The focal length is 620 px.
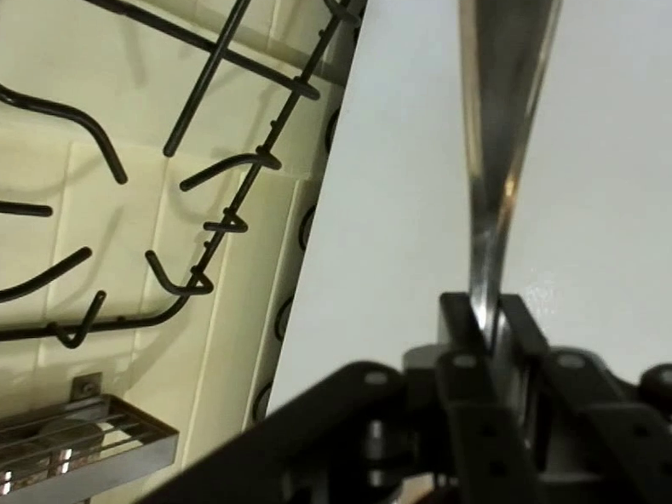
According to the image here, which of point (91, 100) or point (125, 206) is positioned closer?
point (91, 100)

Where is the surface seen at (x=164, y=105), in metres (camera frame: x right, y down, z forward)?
(-0.122, -0.104, 0.455)

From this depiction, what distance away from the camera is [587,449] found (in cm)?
9.9

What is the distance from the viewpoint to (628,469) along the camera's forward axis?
0.086m

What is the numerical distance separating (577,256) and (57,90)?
363 millimetres

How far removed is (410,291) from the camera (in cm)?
52.2

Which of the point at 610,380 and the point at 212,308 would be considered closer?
the point at 610,380

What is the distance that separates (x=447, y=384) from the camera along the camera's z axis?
0.386 feet

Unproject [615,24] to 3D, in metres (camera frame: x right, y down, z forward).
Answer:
(0.193, -0.157, 0.427)

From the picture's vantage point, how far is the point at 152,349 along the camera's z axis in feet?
1.741

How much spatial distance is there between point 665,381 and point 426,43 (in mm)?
435

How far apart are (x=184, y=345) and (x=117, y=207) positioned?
15.6cm

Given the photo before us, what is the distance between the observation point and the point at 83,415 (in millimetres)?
473

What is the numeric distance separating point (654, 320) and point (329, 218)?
28.0cm

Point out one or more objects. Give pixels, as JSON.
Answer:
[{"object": "metal spoon", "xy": [503, 123]}]

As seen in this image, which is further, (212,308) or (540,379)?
(212,308)

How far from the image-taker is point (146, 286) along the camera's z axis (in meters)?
0.500

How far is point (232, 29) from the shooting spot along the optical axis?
36.4cm
